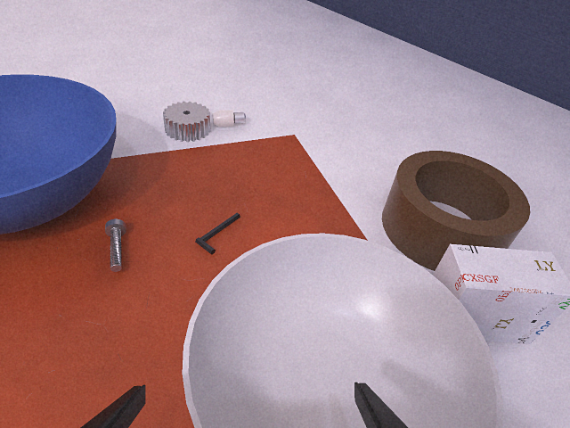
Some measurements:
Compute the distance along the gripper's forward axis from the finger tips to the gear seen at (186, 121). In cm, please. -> 24.9 cm
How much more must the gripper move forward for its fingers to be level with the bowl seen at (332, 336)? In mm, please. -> 104 mm
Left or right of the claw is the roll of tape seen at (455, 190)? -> Right
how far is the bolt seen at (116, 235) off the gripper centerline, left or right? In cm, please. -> Left: 11.2 cm
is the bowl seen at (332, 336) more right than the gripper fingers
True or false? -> True
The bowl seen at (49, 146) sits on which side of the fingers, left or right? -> Left
